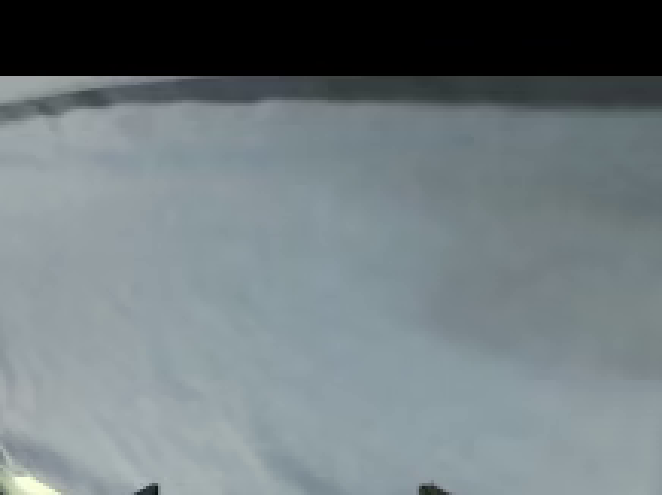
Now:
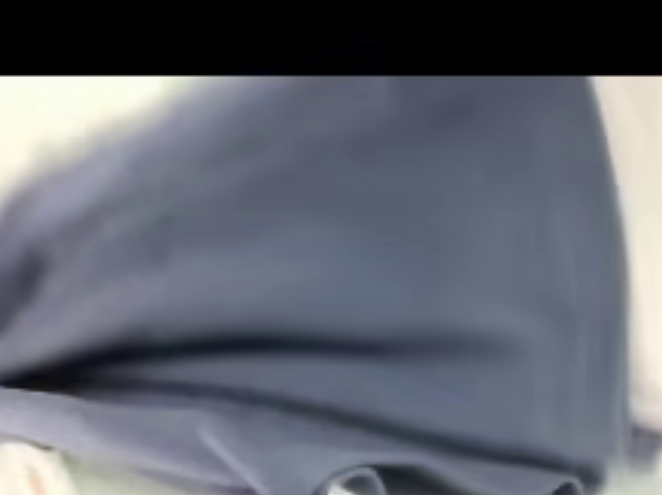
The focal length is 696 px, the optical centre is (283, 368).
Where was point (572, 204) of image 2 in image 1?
out of view
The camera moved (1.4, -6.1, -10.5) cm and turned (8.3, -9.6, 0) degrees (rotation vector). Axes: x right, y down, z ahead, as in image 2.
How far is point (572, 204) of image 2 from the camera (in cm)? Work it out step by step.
Same point in image 1: out of view, so can't triangulate
Estimated depth: about 20.8 cm
